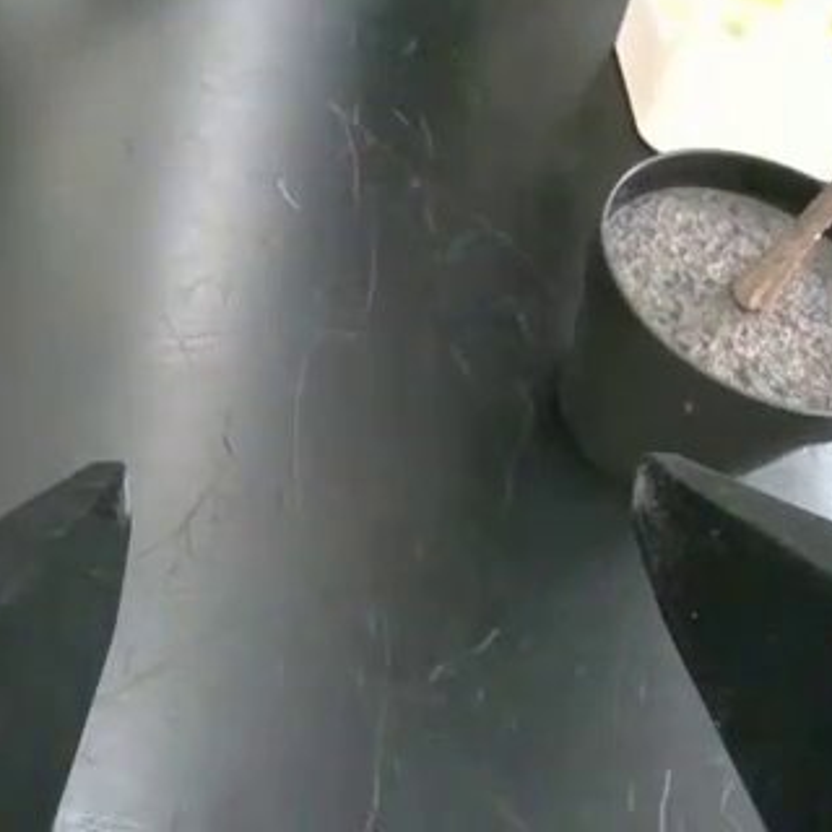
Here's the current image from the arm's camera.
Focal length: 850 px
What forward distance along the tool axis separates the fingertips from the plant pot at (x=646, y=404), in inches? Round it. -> Approximately 7 in
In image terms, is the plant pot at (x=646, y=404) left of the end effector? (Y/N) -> N
